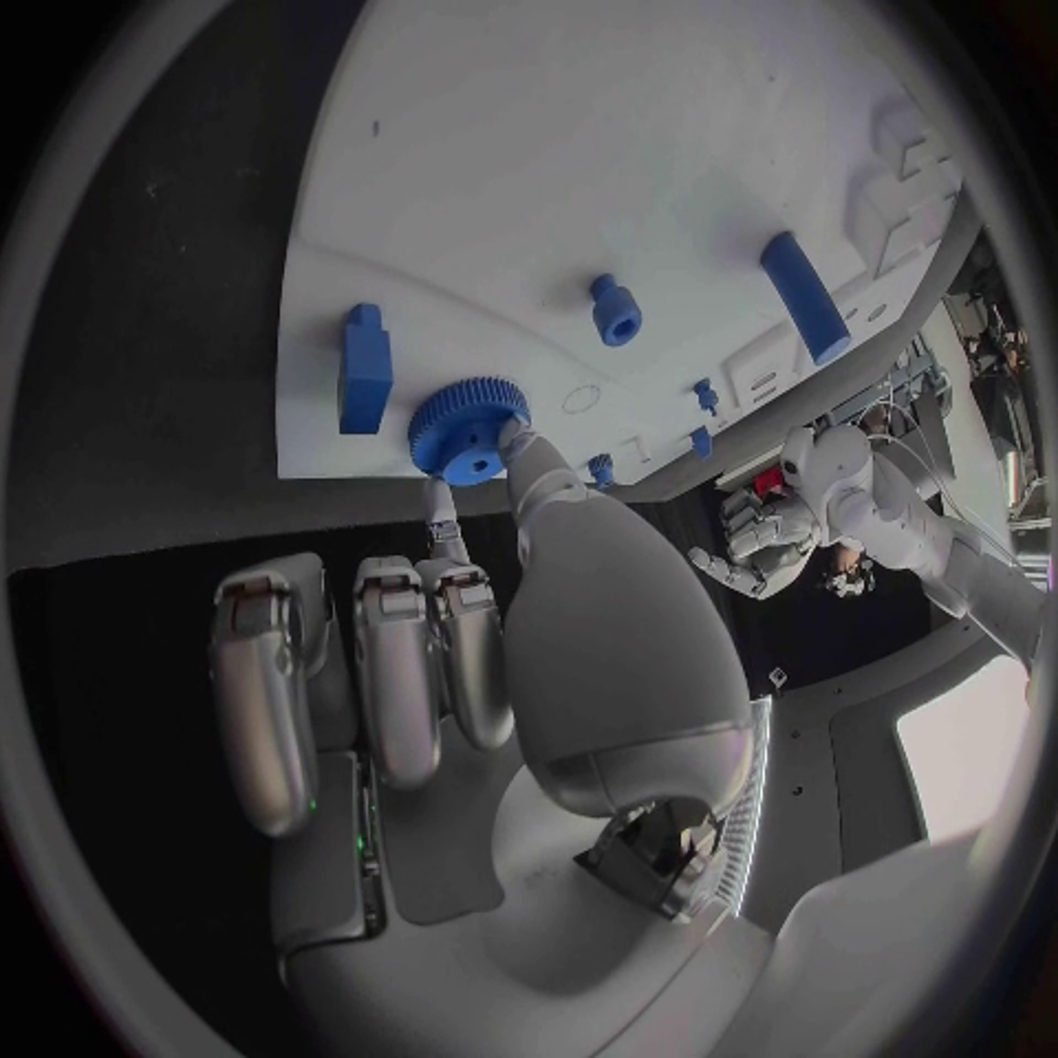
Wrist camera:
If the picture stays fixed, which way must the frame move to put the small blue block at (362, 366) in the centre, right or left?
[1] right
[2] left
2
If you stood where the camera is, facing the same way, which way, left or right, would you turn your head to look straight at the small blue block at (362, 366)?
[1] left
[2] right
1
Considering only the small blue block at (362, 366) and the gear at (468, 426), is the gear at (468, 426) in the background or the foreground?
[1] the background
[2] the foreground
1
